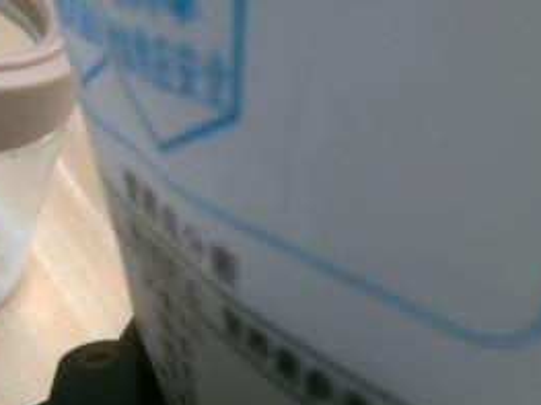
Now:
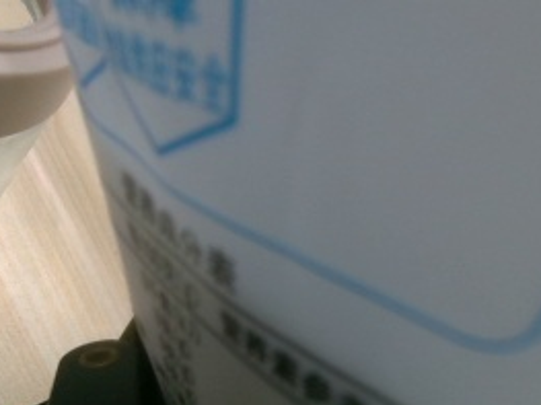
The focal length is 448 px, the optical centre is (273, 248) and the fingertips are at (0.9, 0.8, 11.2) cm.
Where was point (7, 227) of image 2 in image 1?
[56, 242]
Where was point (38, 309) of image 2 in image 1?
[92, 311]
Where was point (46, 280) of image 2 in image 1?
[96, 285]
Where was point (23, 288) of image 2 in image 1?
[78, 295]
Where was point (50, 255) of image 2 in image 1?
[97, 264]
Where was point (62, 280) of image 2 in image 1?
[111, 284]
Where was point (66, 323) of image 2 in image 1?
[119, 321]
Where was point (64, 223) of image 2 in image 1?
[106, 233]
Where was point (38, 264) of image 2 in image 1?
[87, 271]
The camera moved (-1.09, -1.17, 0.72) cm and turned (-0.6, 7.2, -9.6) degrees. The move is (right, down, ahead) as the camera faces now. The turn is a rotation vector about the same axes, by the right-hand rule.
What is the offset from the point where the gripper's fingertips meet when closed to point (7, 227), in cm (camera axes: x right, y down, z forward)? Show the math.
Same point in image 1: (56, 242)
Lens distortion: small
With the camera's turn undone = (56, 242) rotated by (0.6, -7.2, 9.6) degrees = (-13, 193)
Shift in y = 193 - 227 = -34 px
Pixels from centre = 193 - 248 = -55 px
Depth = (focal length * move down - pixels from centre * move ahead) / shift = (448 * (-1.17) - (-55) * 0.72) / (-34) = (-524.16 - (-39.6)) / (-34) = -484.56 / (-34) = 14.3 cm
Right of the camera = (x - centre x) * depth / focal length = (7 - 273) * 14.3 / 448 = -8.5 cm
Down from the camera = (y - centre y) * depth / focal length = (227 - 248) * 14.3 / 448 = -0.7 cm
Offset = (right, down, depth) - fingertips = (-8.5, -0.7, 14.3) - (0.9, 0.8, 11.2) = (-9.4, -1.5, 3.1) cm
Is that point where the fingertips would close? no
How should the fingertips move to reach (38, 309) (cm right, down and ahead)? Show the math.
Same point in image 1: (92, 311)
Lens distortion: small
With the camera's turn undone = (92, 311) rotated by (0.6, -7.2, 9.6) degrees = (15, 272)
Shift in y = 272 - 309 = -37 px
Pixels from centre = 272 - 248 = 24 px
Depth = (focal length * move down - pixels from centre * move ahead) / shift = (448 * (-1.17) - 24 * 0.72) / (-37) = (-524.16 - 17.28) / (-37) = -541.44 / (-37) = 14.6 cm
Right of the camera = (x - centre x) * depth / focal length = (38 - 273) * 14.6 / 448 = -7.7 cm
Down from the camera = (y - centre y) * depth / focal length = (309 - 248) * 14.6 / 448 = 2.0 cm
Offset = (right, down, depth) - fingertips = (-7.7, 2.0, 14.6) - (0.9, 0.8, 11.2) = (-8.6, 1.2, 3.4) cm
Is that point where the fingertips would close? no
